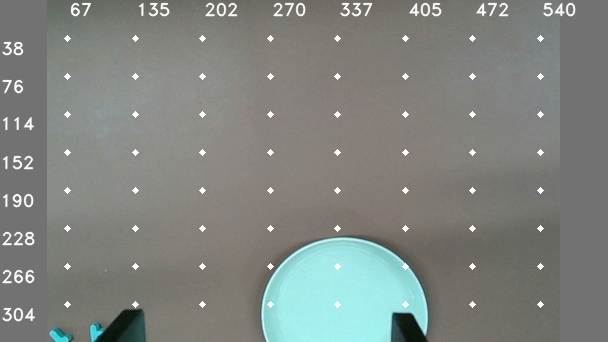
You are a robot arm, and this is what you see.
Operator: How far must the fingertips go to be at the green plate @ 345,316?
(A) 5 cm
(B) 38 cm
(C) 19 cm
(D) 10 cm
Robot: (B) 38 cm
